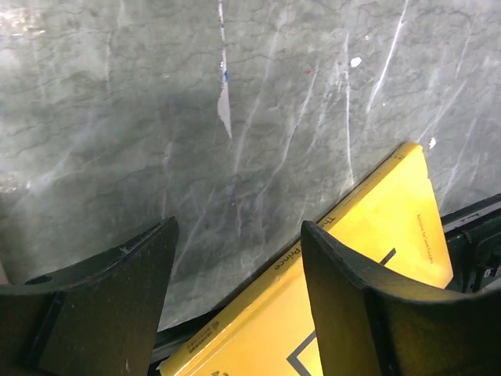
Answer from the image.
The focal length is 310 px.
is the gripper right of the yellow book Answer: No.
